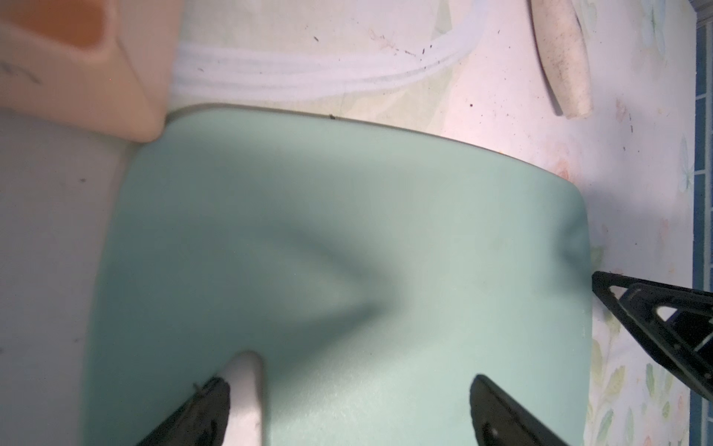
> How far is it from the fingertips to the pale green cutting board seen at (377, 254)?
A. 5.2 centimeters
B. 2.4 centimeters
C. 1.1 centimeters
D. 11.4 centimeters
A.
